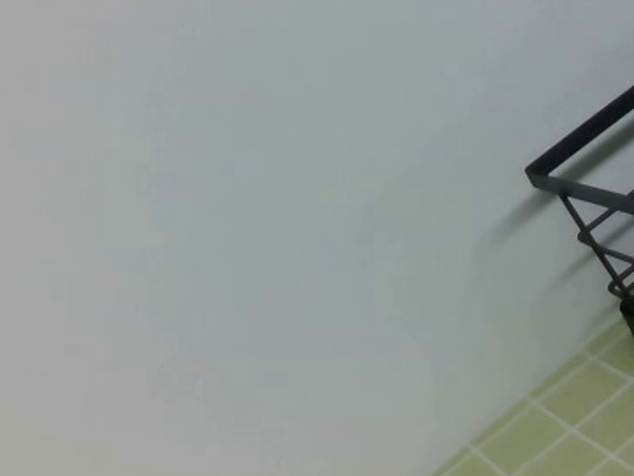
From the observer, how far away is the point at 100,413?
0.55 metres

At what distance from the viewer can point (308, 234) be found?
56.4 cm

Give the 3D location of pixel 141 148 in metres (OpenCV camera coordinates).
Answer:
(-0.085, -0.043, 0.512)

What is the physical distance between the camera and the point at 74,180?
50.4cm

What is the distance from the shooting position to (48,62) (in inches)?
18.98

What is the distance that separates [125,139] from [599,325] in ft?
1.08

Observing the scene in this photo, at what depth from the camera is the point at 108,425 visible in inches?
21.72

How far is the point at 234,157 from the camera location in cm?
53.3

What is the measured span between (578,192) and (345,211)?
0.13 m

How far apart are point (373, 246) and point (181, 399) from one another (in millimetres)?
132

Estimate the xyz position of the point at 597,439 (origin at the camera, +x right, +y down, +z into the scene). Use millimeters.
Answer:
(158, 114, 605)

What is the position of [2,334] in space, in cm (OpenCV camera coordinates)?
(-15.1, 4.7, 51.4)

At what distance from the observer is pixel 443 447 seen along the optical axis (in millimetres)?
647

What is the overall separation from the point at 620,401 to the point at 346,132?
0.23 meters

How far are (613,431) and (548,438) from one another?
40mm

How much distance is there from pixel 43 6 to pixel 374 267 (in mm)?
228

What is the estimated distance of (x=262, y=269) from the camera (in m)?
0.56

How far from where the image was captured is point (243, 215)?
0.55 metres
